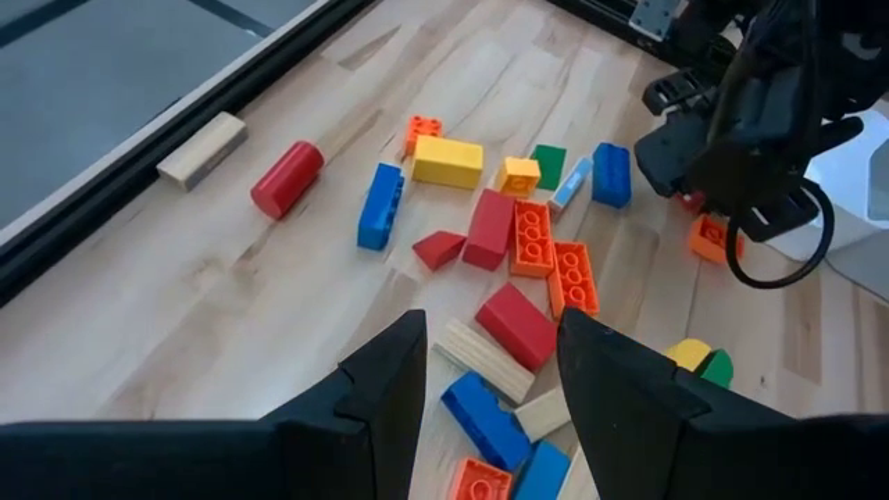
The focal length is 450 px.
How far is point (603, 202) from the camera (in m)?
0.452
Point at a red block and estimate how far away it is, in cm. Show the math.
Location: (510, 318)
Edges: (491, 297), (549, 355)
Apparent size = √((549 − 491)² + (355 − 297)²) = 82 px
Physical size ≈ 5.9 cm
Distance from the camera = focal length × physical size ÷ apparent size = 450 × 5.9 ÷ 82 = 32.4 cm
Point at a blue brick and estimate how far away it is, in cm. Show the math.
Location: (502, 442)
Edges: (456, 380), (518, 464)
Apparent size = √((518 − 456)² + (464 − 380)²) = 104 px
Physical size ≈ 6.5 cm
Distance from the camera = focal length × physical size ÷ apparent size = 450 × 6.5 ÷ 104 = 28.1 cm
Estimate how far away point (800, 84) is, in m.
0.259
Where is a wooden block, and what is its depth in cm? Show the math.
Location: (214, 140)
Edges: (171, 180), (238, 120)
Apparent size = √((238 − 171)² + (180 − 120)²) = 90 px
Physical size ≈ 7.6 cm
Distance from the camera = focal length × physical size ÷ apparent size = 450 × 7.6 ÷ 90 = 38.0 cm
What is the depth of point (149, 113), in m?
1.428
